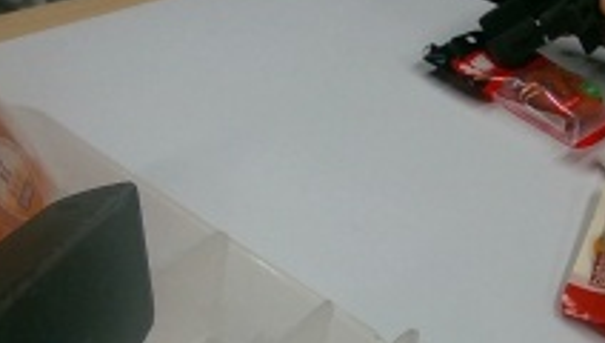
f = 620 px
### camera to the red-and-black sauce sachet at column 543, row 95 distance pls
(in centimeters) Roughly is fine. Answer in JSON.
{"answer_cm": 44}

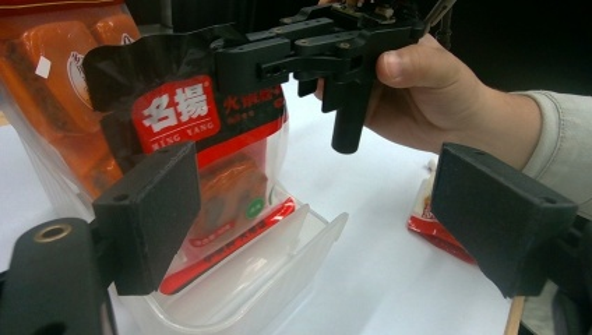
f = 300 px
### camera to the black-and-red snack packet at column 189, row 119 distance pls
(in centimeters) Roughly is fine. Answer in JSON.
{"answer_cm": 15}

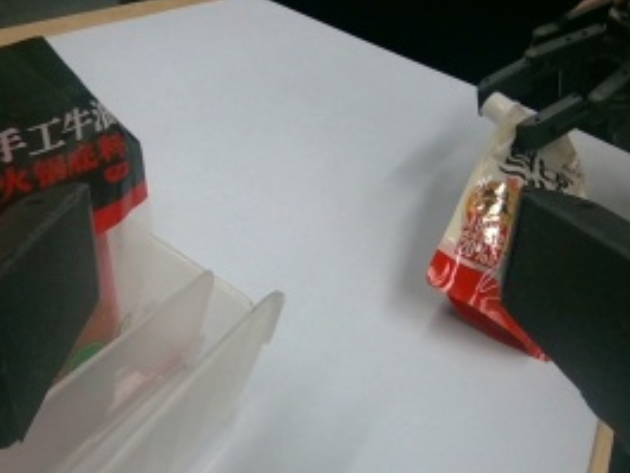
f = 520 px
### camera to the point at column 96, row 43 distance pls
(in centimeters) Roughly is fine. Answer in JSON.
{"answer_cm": 47}

